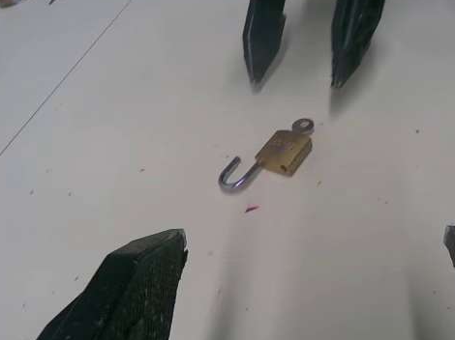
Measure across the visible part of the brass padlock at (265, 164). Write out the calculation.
Actual span ≈ 5.4 cm
Edges: (223, 190), (309, 138)
Span in pixels = √((309 − 223)² + (190 − 138)²) = 100 px
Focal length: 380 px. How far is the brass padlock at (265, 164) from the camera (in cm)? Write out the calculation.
Distance from the camera = focal length × actual span ÷ span in pixels = 380 × 5.4 ÷ 100 = 20.5 cm
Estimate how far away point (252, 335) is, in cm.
15.6
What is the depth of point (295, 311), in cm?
15.8
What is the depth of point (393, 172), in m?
0.186
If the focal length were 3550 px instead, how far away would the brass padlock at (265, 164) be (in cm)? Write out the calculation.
Distance from the camera = focal length × actual span ÷ span in pixels = 3550 × 5.4 ÷ 100 = 191.7 cm
